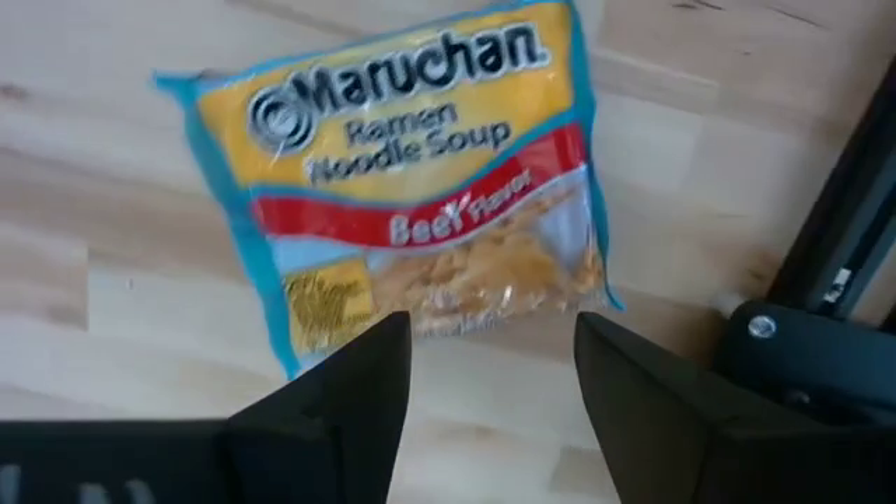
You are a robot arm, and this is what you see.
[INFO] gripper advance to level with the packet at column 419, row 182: 5.8 centimetres
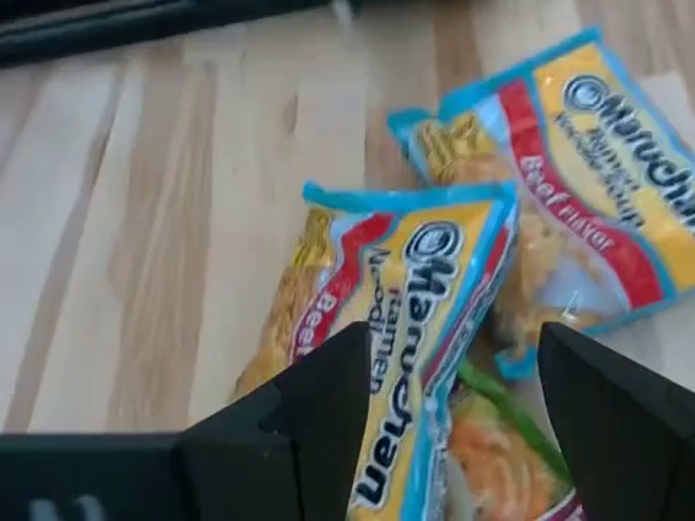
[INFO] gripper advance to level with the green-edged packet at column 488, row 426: 3.9 centimetres
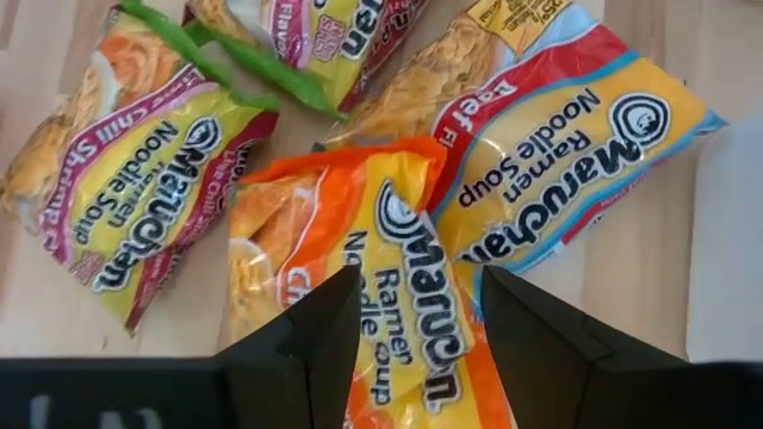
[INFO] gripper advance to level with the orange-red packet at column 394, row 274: 2.4 centimetres
